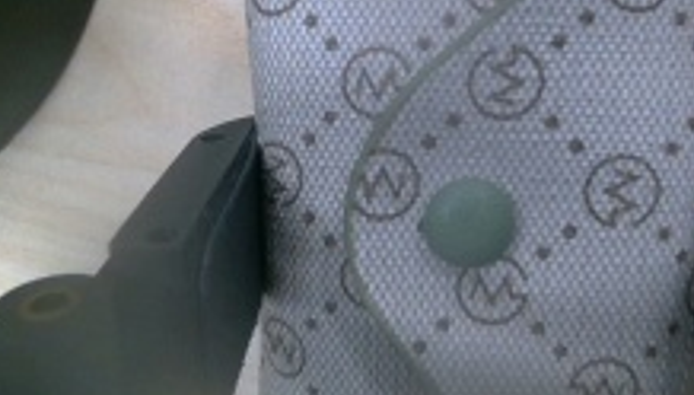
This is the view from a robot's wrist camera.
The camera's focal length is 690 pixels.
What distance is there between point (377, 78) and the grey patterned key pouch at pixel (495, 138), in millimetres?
14 mm.

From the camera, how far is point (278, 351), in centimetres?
8 cm.

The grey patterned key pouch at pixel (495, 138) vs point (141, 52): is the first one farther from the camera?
No.

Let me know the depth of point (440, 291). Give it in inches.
3 in.

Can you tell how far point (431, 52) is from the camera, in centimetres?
7 cm.

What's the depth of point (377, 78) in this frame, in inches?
3 in.

